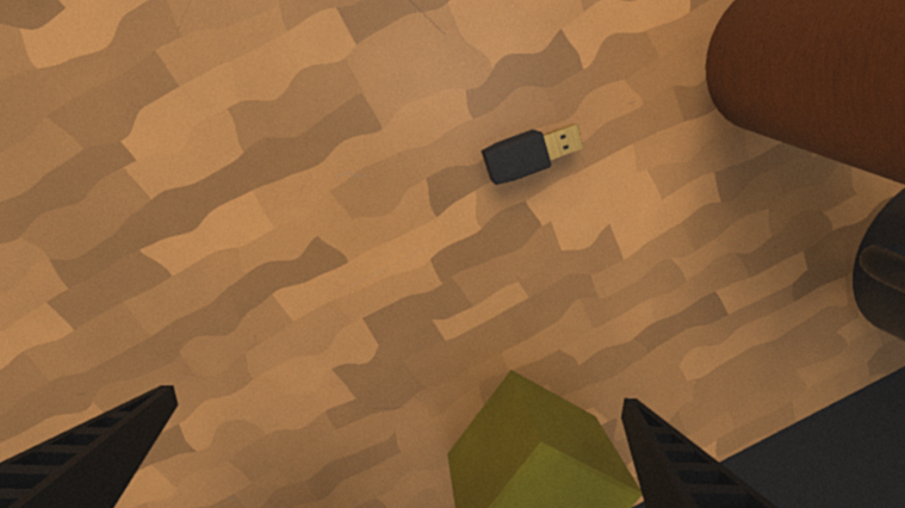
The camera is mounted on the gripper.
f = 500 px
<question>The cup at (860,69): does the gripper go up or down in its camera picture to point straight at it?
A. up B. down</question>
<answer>A</answer>
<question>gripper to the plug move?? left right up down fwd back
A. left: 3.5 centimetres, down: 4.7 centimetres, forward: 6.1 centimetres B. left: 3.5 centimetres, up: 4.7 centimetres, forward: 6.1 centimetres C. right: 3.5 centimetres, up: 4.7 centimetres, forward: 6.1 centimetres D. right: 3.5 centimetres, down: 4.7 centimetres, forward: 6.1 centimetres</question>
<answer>C</answer>
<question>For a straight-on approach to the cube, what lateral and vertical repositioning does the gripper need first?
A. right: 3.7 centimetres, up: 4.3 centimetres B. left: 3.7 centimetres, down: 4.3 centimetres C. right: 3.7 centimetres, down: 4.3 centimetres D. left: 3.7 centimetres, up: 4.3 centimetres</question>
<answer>C</answer>
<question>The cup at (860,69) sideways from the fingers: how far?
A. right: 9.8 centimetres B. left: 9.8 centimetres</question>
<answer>A</answer>
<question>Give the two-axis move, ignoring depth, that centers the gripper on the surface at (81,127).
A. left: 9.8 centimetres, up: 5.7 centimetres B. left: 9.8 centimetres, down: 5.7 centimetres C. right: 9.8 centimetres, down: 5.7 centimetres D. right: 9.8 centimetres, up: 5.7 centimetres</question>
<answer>A</answer>
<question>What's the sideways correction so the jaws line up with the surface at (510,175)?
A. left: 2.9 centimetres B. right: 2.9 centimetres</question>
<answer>B</answer>
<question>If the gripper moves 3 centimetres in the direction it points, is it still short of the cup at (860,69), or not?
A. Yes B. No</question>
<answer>B</answer>
